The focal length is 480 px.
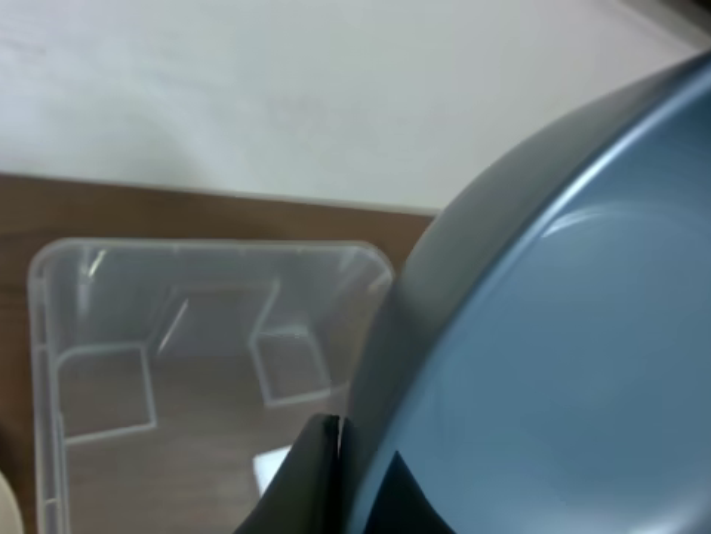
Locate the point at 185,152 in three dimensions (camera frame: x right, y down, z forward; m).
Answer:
(-0.178, -0.120, 0.495)

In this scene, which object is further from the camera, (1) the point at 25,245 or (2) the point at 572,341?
(1) the point at 25,245

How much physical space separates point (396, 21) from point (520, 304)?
41.0 cm

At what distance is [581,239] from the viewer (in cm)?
11.6

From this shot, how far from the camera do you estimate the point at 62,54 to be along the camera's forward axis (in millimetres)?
367

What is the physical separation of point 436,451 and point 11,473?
0.344 metres

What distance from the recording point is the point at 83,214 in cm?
46.1

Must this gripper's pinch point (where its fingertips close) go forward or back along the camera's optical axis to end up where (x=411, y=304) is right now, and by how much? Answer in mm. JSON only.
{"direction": "back", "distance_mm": 19}

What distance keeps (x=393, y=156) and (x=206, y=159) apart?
23.6cm

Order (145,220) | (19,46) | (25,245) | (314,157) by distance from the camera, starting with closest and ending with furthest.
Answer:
(19,46) < (25,245) < (145,220) < (314,157)

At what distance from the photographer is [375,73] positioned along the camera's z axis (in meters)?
0.494

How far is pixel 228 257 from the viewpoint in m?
0.357

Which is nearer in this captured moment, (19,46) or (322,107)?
(19,46)

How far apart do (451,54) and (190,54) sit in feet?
0.867

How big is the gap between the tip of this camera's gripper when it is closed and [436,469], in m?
0.035

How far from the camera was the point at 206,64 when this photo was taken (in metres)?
0.419

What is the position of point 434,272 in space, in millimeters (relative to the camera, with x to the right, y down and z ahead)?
(12, 1, 76)

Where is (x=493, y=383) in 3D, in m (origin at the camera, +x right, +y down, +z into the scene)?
(0.033, 0.028, 0.118)

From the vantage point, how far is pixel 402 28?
18.09 inches

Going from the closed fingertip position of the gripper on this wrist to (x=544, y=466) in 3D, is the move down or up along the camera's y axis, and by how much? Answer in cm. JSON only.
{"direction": "down", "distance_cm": 2.0}

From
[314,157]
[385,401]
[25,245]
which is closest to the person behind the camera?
[385,401]

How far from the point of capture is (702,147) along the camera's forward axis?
114 mm

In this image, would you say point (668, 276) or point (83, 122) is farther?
point (83, 122)

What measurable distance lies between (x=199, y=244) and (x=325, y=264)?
120 millimetres

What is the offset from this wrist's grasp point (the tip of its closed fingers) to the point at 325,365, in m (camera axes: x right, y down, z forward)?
(-0.026, 0.066, 0.394)

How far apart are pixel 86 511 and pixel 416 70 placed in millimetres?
491

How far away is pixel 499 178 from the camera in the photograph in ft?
0.269
